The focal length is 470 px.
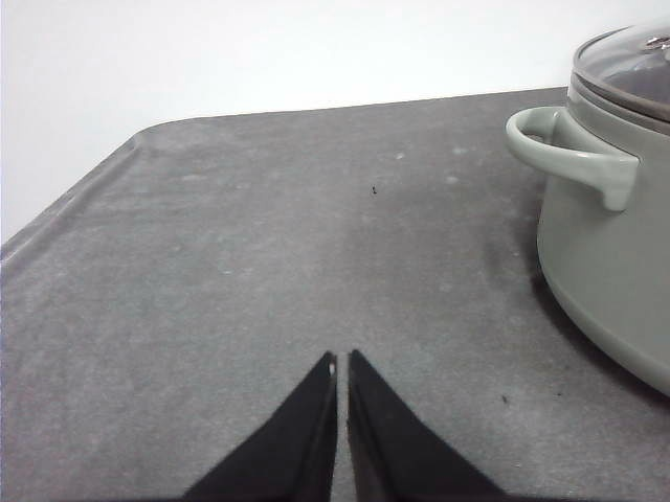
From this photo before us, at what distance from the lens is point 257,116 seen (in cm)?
73.0

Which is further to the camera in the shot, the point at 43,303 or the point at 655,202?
the point at 43,303

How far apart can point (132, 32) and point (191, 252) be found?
0.442 metres

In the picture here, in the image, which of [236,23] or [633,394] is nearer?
[633,394]

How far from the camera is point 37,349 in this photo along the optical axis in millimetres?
319

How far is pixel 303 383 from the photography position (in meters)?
0.108

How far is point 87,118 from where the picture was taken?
739mm

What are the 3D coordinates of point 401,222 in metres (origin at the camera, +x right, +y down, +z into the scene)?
(0.047, -0.025, 0.416)

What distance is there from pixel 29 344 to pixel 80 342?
0.118 feet

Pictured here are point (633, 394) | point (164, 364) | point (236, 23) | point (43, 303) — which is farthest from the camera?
point (236, 23)

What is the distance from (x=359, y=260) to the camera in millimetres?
373

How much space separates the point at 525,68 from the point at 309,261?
0.493 m

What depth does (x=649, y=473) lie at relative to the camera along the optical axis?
0.211 m

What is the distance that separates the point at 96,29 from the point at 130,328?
54.3 centimetres

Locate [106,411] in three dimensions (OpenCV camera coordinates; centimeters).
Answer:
(-13.7, 9.2, 27.1)

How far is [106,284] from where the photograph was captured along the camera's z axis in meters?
0.376

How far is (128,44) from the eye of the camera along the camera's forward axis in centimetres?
68.2

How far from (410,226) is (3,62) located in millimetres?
680

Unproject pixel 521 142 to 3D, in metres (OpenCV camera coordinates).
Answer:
(0.079, -0.049, 0.217)

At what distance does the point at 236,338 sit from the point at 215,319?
0.093ft

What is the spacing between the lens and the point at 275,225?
434 millimetres

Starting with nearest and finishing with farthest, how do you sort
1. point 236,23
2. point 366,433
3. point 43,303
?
1. point 366,433
2. point 43,303
3. point 236,23

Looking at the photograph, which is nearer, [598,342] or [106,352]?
[598,342]
